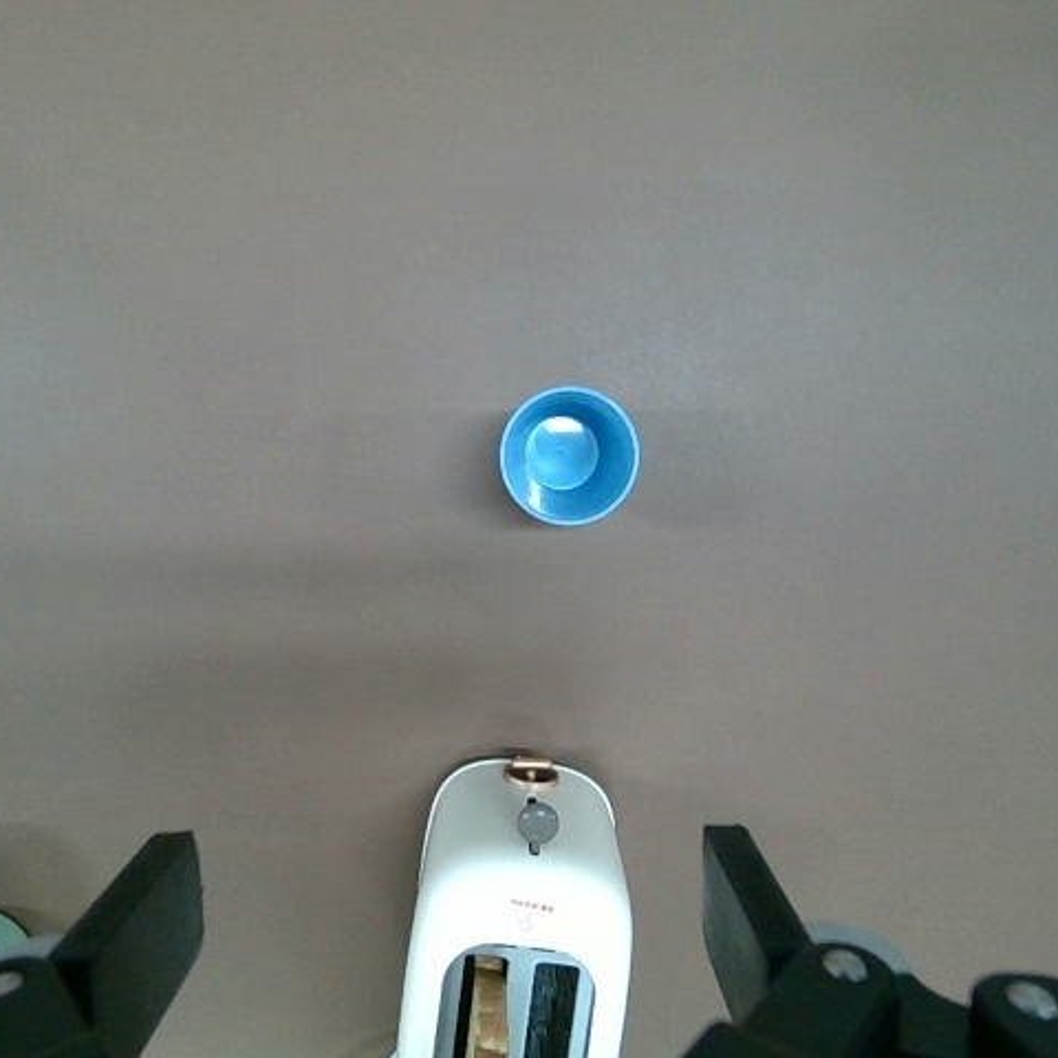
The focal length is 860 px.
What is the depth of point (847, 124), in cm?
57.4
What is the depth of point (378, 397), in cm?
60.9
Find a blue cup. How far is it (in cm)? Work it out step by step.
Pixel: (569, 452)
Opposite edges: (520, 505), (618, 407)
Size in pixels = sqrt((618 - 520)**2 + (505 - 407)**2) = 139 px
Physical size ~ 9.6 cm
Depth = focal length * physical size / size in pixels = 860 * 9.6 / 139 = 59.4 cm
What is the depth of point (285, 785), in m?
0.650
